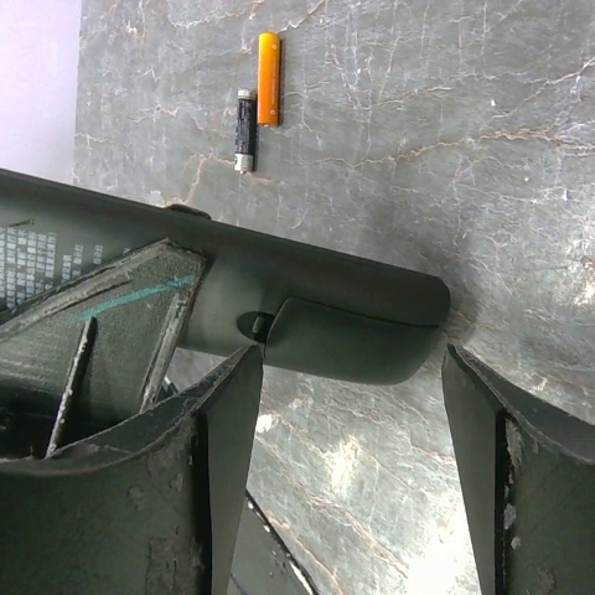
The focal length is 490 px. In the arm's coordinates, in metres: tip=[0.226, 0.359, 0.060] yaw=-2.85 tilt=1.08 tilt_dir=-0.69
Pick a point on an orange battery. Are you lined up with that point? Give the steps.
Orange battery: at (269, 42)
Where the gripper would land if it went straight down: (400, 348)
Gap right in the picture ≈ -0.094 m
Gap up in the picture ≈ 0.138 m
Picture right, in the arm's axes = (cos(yaw), sin(yaw)) = (cos(-2.85), sin(-2.85)) = (-0.958, -0.287)
Picture up, in the arm's axes = (-sin(yaw), cos(yaw)) = (0.287, -0.958)
Move = gap right * picture right + gap up * picture up = -0.094 * (-0.958, -0.287) + 0.138 * (0.287, -0.958) = (0.130, -0.105) m
Target = tip + move = (0.226, 0.359) + (0.130, -0.105) = (0.356, 0.254) m
Length of the move = sqrt(0.130^2 + (-0.105)^2) = 0.167 m
Lined up (within 0.02 m)? 0.167 >= 0.02, so no
